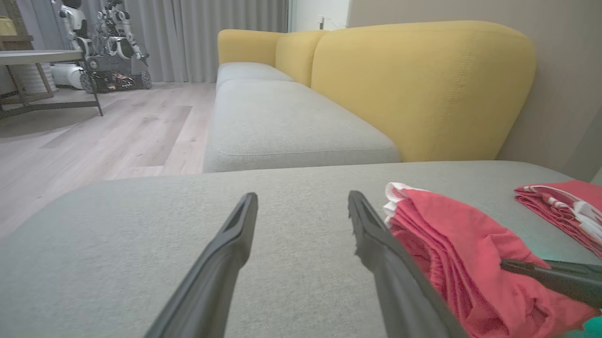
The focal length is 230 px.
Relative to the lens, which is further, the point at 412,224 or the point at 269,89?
the point at 269,89

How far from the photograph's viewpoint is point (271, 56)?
100.21 inches

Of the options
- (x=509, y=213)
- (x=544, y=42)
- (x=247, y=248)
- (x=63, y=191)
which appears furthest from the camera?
(x=63, y=191)

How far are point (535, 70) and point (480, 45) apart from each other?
0.260 meters

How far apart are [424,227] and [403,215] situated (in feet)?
0.070

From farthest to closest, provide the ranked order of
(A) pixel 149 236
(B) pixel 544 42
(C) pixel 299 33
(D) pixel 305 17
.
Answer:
(D) pixel 305 17 → (C) pixel 299 33 → (B) pixel 544 42 → (A) pixel 149 236

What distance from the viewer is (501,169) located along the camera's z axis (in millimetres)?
494

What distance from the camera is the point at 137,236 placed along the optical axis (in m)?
0.255

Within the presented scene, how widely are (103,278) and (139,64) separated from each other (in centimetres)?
332.3

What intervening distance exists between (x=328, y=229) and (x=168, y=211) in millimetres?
207

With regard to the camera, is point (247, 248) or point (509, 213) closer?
point (247, 248)

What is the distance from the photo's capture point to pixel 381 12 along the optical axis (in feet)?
4.227

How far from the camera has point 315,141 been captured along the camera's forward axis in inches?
24.43

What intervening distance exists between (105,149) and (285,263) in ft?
4.905

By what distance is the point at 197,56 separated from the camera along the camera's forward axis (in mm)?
3142

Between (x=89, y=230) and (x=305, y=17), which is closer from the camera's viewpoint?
(x=89, y=230)

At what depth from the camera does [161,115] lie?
1.847 metres

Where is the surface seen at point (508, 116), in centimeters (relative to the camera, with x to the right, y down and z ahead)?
(59.8, -18.2, 64.0)

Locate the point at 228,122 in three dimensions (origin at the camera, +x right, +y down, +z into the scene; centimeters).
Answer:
(-21.9, -17.3, 69.6)

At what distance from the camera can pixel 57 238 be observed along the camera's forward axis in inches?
9.86

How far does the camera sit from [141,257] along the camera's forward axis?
23.0 cm

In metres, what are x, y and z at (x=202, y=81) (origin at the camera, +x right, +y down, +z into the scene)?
(-1.419, -1.420, 3.300)

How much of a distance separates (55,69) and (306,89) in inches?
118.37
